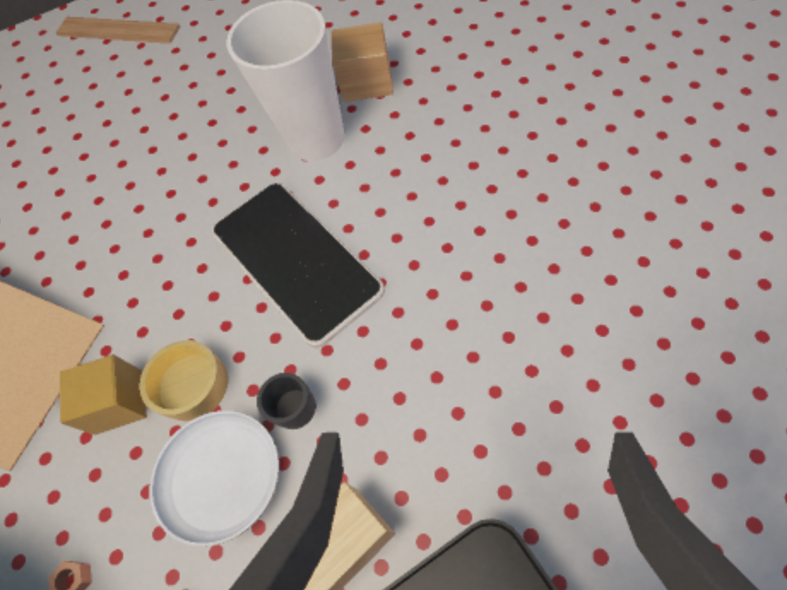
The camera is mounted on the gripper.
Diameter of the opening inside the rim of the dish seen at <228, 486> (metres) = 0.079
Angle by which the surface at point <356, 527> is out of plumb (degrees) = 90
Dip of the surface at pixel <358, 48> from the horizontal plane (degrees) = 1
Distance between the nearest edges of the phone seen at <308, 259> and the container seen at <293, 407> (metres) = 0.029
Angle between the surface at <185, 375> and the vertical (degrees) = 90
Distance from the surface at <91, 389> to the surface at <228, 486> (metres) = 0.108
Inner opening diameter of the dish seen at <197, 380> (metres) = 0.045
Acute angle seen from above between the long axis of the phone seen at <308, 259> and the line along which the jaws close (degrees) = 48
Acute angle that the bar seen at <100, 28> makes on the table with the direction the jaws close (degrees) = 12
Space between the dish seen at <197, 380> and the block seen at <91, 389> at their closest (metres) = 0.008
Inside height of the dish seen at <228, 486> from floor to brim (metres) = 0.010
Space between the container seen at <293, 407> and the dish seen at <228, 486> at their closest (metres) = 0.005
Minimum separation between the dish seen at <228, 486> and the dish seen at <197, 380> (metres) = 0.004
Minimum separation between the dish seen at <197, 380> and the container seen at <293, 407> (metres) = 0.035
